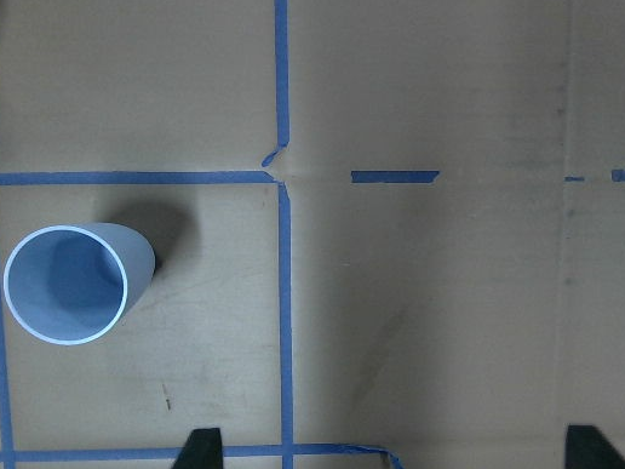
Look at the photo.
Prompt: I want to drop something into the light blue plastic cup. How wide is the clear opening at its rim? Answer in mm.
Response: approx. 73 millimetres

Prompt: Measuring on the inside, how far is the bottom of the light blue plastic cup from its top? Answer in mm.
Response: approx. 103 millimetres

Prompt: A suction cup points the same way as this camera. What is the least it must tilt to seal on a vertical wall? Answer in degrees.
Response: approx. 82°

